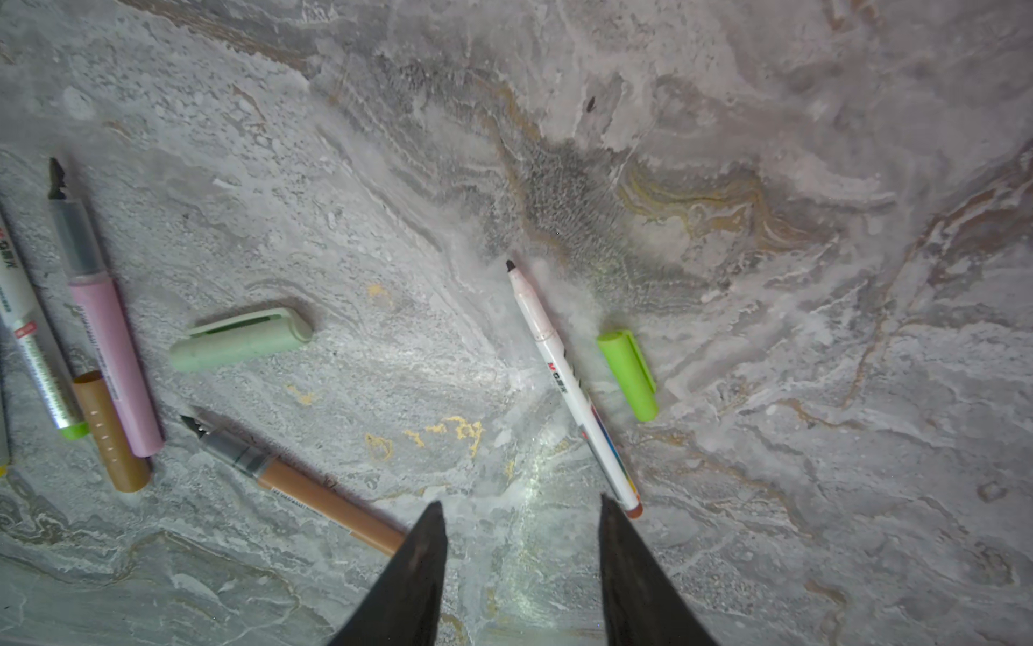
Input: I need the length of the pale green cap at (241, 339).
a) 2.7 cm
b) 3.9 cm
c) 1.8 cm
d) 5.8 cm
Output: d)
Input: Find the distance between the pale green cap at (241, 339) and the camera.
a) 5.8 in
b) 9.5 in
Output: a)
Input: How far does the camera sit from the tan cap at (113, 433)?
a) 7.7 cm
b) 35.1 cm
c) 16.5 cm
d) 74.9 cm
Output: c)
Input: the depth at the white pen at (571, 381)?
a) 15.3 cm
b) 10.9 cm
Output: a)
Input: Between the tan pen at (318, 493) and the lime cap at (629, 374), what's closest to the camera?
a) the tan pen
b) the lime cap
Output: b)
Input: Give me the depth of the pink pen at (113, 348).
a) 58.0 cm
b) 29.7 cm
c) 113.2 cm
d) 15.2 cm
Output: d)
